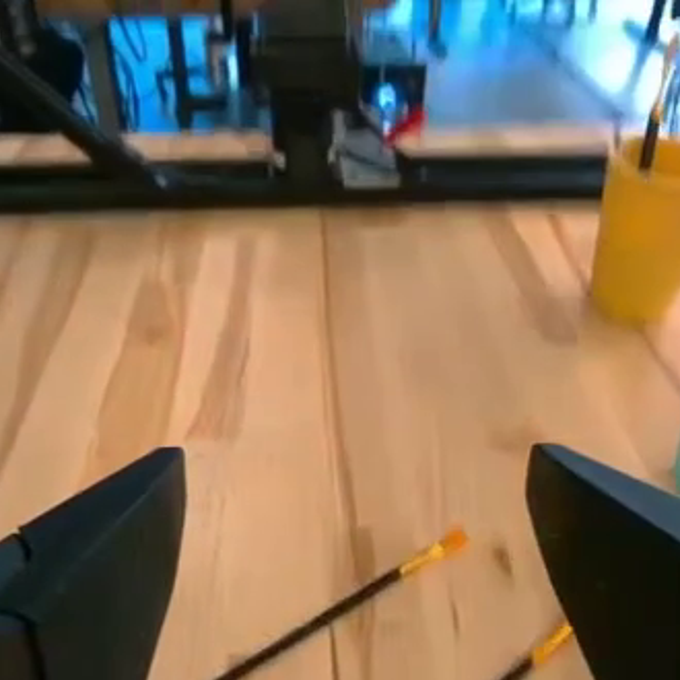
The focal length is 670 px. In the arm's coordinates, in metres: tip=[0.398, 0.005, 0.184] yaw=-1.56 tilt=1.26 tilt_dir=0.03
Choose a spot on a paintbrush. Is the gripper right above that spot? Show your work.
Paintbrush: at (452, 542)
Spot straight below the gripper: below the image
Error right in the image ≈ 0.048 m
Error up in the image ≈ 0.128 m
Image right, in the arm's axes = (cos(yaw), sin(yaw)) = (cos(-1.56), sin(-1.56)) = (0.011, -1.000)
Image up, in the arm's axes = (-sin(yaw), cos(yaw)) = (1.000, 0.011)
Move = error right × image right + error up × image up = 0.048 × (0.011, -1.000) + 0.128 × (1.000, 0.011) = (0.129, -0.047) m
Target = tip + move = (0.398, 0.005) + (0.129, -0.047) = (0.527, -0.042) m
Distance to move = √(0.129² + (-0.047)²) = 0.137 m
Lined up (within 0.02 m)? 0.137 ≥ 0.02, so no
